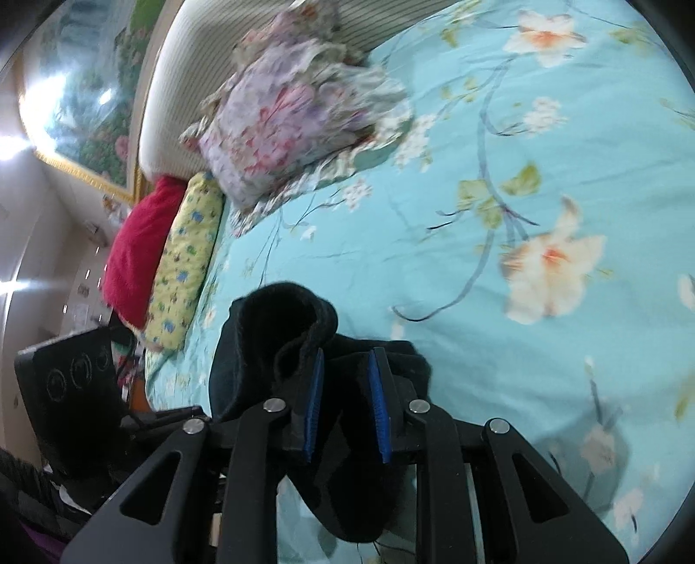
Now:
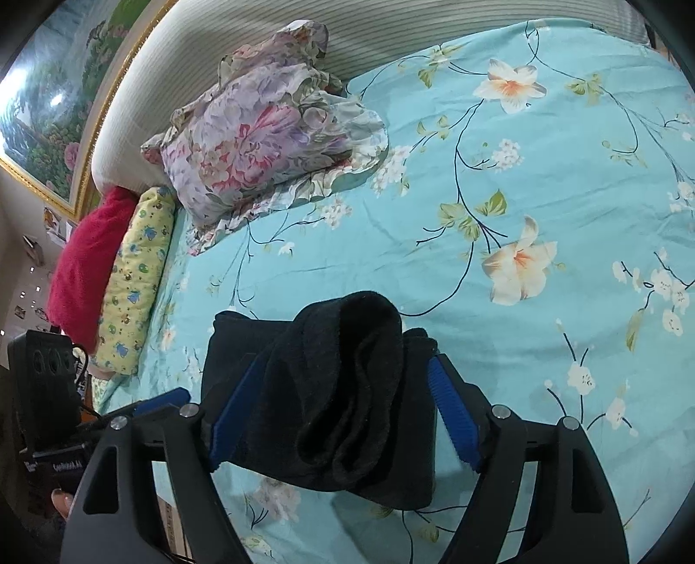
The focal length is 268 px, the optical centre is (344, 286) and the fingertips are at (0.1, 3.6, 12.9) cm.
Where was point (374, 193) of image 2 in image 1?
[395, 170]
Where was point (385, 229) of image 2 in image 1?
[401, 212]
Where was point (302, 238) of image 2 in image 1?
[323, 222]
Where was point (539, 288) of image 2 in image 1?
[573, 304]
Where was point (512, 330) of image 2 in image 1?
[524, 361]
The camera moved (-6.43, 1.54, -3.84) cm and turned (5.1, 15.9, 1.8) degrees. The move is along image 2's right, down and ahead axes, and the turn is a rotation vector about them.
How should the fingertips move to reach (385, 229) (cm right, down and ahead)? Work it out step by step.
Same point in image 1: (401, 212)
Lens distortion: small
Without the rotation = (401, 212) rotated by (-5.1, -15.9, -1.8) degrees = (323, 238)
Parallax in x = 323 - 385 = -62 px
Pixels from centre = 323 - 344 = -21 px
Depth = (focal length * move right - pixels from centre * move ahead) / parallax = (268 * (-6.43) - (-21) * (-3.84)) / (-62) = (-1723.24 - 80.64) / (-62) = -1803.88 / (-62) = 29.1 cm
Right of the camera = (x - centre x) * depth / focal length = (385 - 344) * 29.1 / 268 = 4.5 cm
Down from the camera = (y - centre y) * depth / focal length = (229 - 286) * 29.1 / 268 = -6.2 cm
From the fingertips = (right, down, depth) - fingertips = (4.5, -6.2, 29.1) - (0.1, 3.6, 12.9) = (4.4, -9.8, 16.2) cm
Would the fingertips close on that exact spot? no
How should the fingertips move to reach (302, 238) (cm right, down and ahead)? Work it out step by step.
Same point in image 1: (323, 222)
Lens distortion: small
Without the rotation = (323, 222) rotated by (-5.1, -15.9, -1.8) degrees = (244, 246)
Parallax in x = 244 - 302 = -58 px
Pixels from centre = 244 - 344 = -100 px
Depth = (focal length * move right - pixels from centre * move ahead) / parallax = (268 * (-6.43) - (-100) * (-3.84)) / (-58) = (-1723.24 - 384) / (-58) = -2107.24 / (-58) = 36.3 cm
Right of the camera ≈ -5.9 cm
Down from the camera ≈ -6.5 cm
From the fingertips = (right, down, depth) - fingertips = (-5.9, -6.5, 36.3) - (0.1, 3.6, 12.9) = (-6.0, -10.1, 23.4) cm
Would the fingertips close on that exact spot? no
